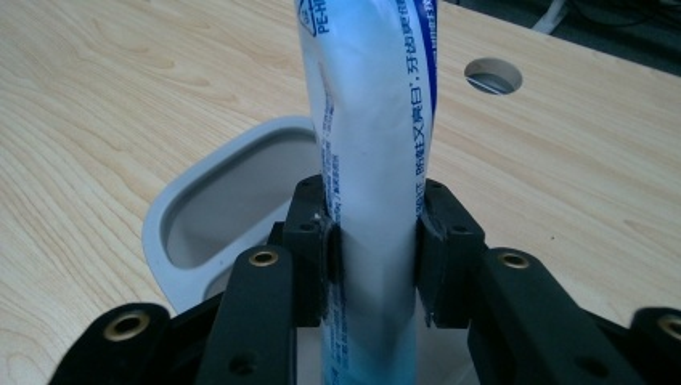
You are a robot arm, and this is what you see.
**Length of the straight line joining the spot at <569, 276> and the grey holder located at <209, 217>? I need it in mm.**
211

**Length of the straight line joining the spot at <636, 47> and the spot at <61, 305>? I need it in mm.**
1843

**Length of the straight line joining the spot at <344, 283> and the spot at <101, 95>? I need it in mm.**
330

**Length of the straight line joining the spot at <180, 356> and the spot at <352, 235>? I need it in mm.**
44

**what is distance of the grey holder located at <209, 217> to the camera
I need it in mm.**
128

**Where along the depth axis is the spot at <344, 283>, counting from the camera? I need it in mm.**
88

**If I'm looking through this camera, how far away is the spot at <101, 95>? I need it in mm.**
312

